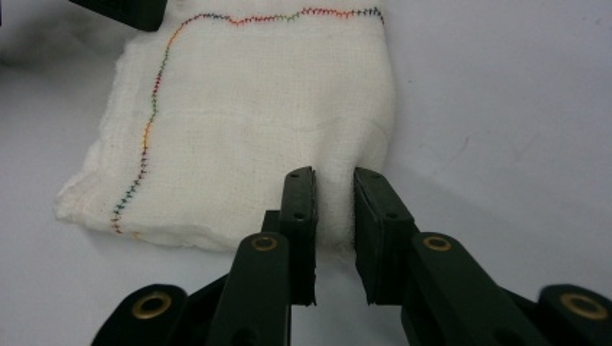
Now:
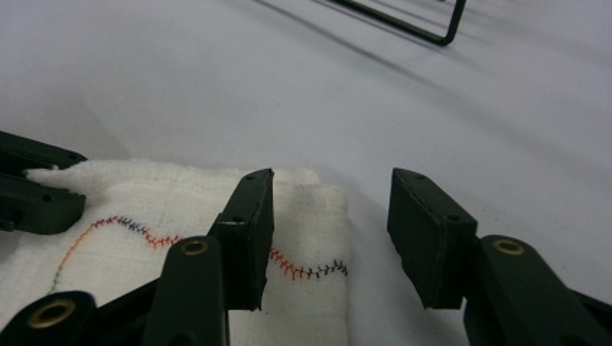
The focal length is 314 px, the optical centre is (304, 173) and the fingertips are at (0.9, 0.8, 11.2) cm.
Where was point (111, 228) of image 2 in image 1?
[199, 22]
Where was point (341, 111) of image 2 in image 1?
out of view
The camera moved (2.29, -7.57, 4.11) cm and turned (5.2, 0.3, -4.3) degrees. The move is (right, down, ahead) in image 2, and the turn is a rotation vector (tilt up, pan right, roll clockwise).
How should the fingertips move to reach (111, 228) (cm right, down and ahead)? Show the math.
Same point in image 1: (199, 22)
Lens distortion: small
Without the rotation = (199, 22) rotated by (-5.2, -0.3, 4.3) degrees = (211, 48)
Disparity in y = 48 - 228 = -180 px
Pixels from centre = 48 - 173 = -125 px
Depth = (focal length × move down - pixels from centre × move ahead) / disparity = (314 × (-7.57) - (-125) × 4.11) / (-180) = (-2376.98 - (-513.75)) / (-180) = -1863.23 / (-180) = 10.4 cm
Right of the camera = (x - centre x) × depth / focal length = (111 - 304) × 10.4 / 314 = -6.4 cm
Down from the camera = (y - centre y) × depth / focal length = (228 - 173) × 10.4 / 314 = 1.8 cm
From the fingertips = (right, down, depth) - fingertips = (-6.4, 1.8, 10.4) - (0.9, 0.8, 11.2) = (-7.3, 1.0, -0.8) cm
Is that point where the fingertips would close? no
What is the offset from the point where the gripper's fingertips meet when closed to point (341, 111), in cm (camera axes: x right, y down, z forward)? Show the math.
Same point in image 1: out of view, so can't triangulate
Depth by eye ≈ 15.1 cm
Right of the camera = (x - centre x) × depth / focal length = (341 - 304) × 15.1 / 314 = 1.8 cm
Down from the camera = (y - centre y) × depth / focal length = (111 - 173) × 15.1 / 314 = -3.0 cm
From the fingertips = (right, down, depth) - fingertips = (1.8, -3.0, 15.1) - (0.9, 0.8, 11.2) = (0.9, -3.8, 3.9) cm
Is that point where the fingertips would close? no
